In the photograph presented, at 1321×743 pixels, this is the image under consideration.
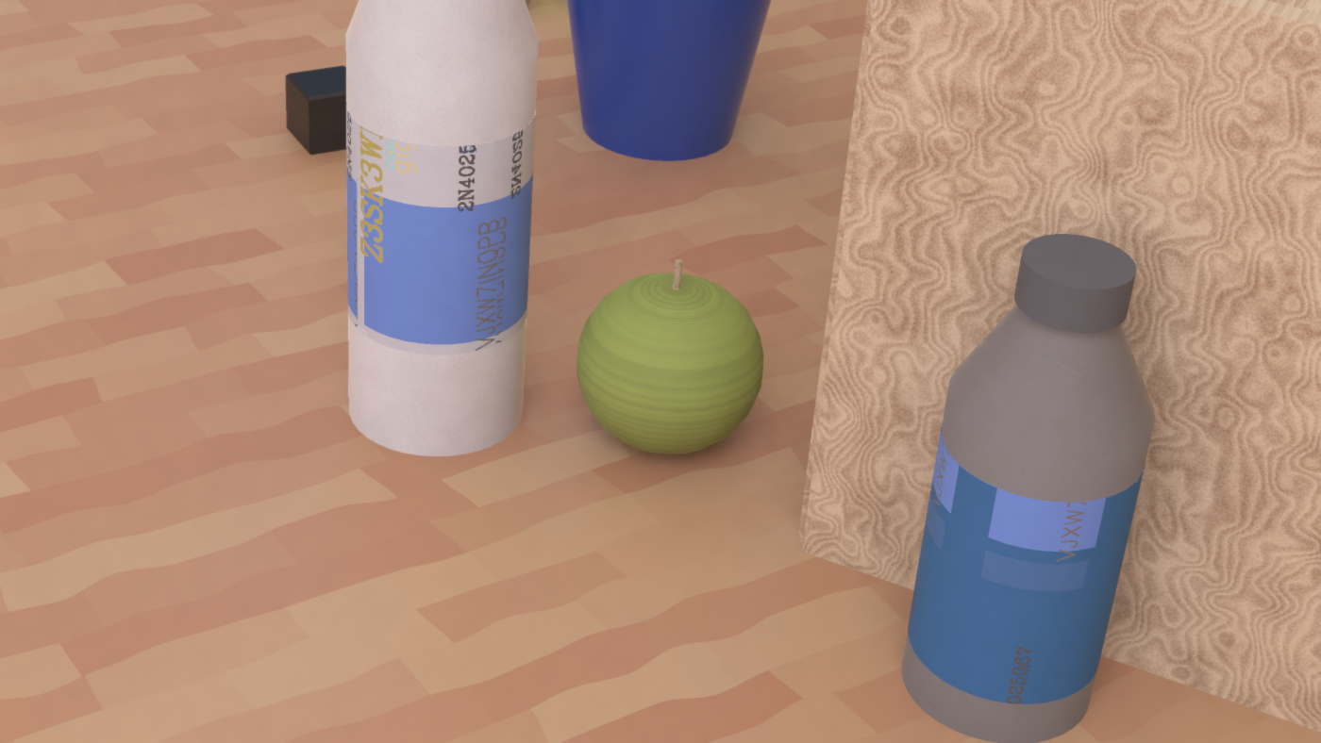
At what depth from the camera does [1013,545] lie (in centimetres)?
57.2

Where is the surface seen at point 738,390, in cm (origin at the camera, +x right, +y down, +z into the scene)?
(2.6, 0.6, 69.6)

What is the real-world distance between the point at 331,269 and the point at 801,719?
0.298 metres

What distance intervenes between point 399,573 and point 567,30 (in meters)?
0.438

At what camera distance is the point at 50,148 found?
882 mm

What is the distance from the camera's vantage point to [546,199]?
875 millimetres

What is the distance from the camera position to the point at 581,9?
0.885m

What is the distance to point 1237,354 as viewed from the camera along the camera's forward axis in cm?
57.9

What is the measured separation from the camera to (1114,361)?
1.830ft

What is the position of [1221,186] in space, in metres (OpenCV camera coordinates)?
(0.148, -0.049, 0.559)

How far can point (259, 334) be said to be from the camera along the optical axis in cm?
76.9

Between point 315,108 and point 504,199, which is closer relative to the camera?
point 504,199

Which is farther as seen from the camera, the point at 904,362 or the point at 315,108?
the point at 315,108

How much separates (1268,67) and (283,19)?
0.589m

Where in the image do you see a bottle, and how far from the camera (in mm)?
(1031,503), 564 mm

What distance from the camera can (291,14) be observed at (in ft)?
3.347

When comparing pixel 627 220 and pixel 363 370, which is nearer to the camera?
pixel 363 370

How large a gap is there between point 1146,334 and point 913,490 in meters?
0.095
